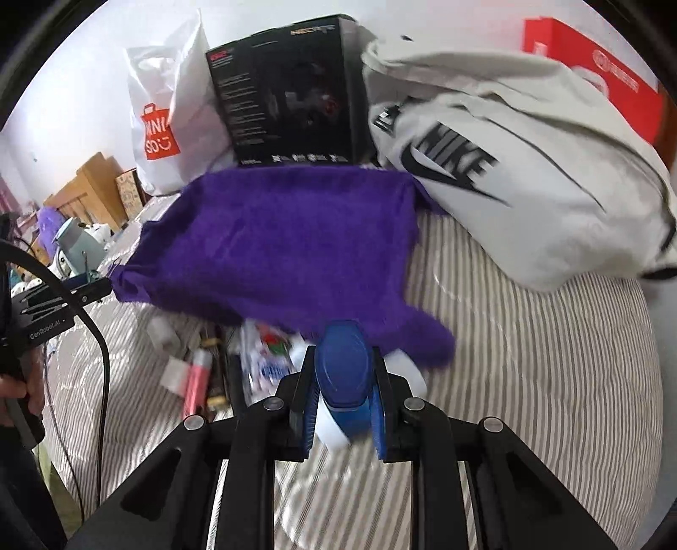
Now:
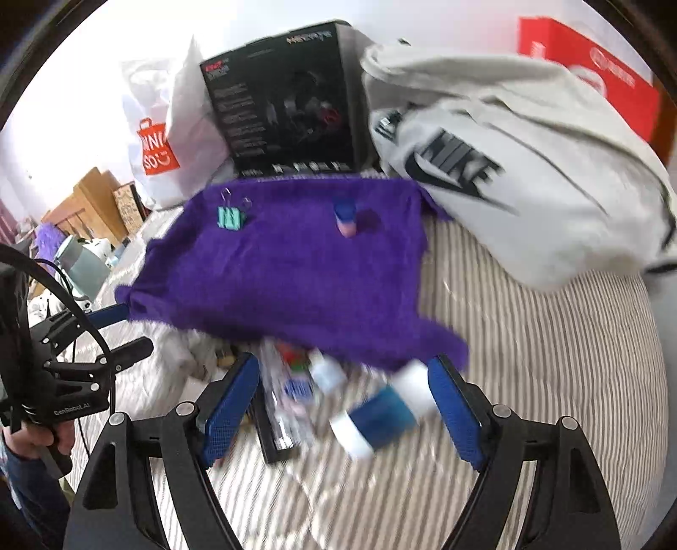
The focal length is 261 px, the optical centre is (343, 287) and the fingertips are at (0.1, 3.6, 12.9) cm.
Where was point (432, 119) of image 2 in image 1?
[429, 112]
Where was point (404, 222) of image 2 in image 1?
[396, 212]
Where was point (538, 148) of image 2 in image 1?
[533, 141]
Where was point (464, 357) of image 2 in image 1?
[450, 349]
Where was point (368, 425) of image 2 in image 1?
[344, 412]
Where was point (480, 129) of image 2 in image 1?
[476, 122]
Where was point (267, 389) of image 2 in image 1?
[245, 370]
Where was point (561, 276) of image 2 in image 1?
[555, 274]
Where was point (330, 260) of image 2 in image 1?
[320, 247]
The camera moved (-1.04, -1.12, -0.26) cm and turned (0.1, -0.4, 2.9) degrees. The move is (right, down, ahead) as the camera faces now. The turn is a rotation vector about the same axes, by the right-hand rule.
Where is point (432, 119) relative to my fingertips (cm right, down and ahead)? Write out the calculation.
Same point in image 1: (429, 112)
Lens distortion: too large to triangulate
Depth by eye ≈ 22.3 cm
Right of the camera ≈ 9.4 cm
Down from the camera ≈ -17.9 cm
Offset = (right, down, depth) - fingertips = (9.4, -17.9, 22.3) - (0.1, 3.6, 12.9) = (9.3, -21.5, 9.4) cm
Between the fingers? no
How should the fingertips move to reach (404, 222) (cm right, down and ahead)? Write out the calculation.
Same point in image 1: (396, 212)
Lens distortion: small
Without the rotation = (396, 212) rotated by (-0.1, 0.4, -2.9) degrees = (394, 210)
Parallax in y = 210 - 222 = -12 px
Pixels from centre = 210 - 287 = -77 px
Depth = (focal length * move down - pixels from centre * move ahead) / parallax = (261 * (-1.12) - (-77) * (-0.26)) / (-12) = (-292.32 - 20.02) / (-12) = -312.34 / (-12) = 26.0 cm
Right of the camera ≈ 6.3 cm
Down from the camera ≈ -6.8 cm
Offset = (right, down, depth) - fingertips = (6.3, -6.8, 26.0) - (0.1, 3.6, 12.9) = (6.2, -10.4, 13.1) cm
Between the fingers? no
